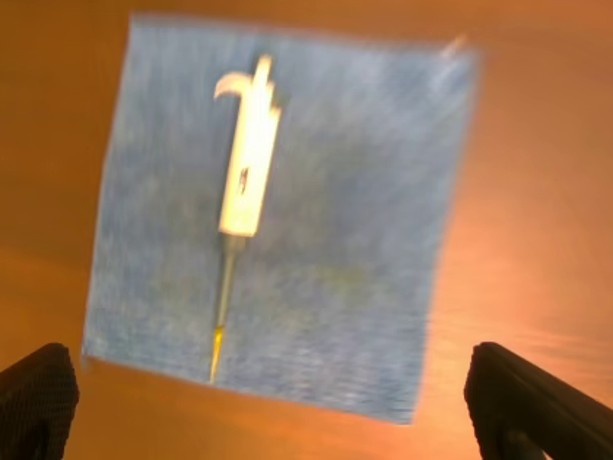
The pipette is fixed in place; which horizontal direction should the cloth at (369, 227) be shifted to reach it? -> Left
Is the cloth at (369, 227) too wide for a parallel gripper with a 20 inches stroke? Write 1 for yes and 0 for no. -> 0
